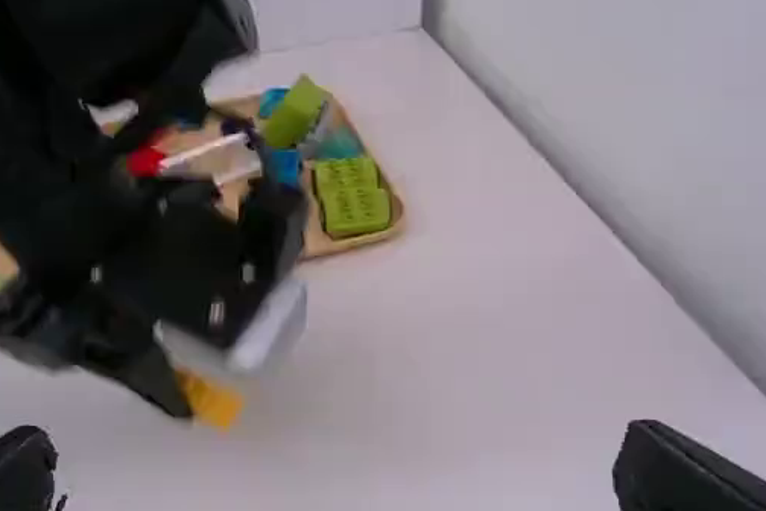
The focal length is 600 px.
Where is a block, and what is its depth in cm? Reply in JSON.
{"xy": [297, 113], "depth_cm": 57.6}
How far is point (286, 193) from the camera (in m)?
0.233
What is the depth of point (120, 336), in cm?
22.9
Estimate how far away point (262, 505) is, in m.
0.357
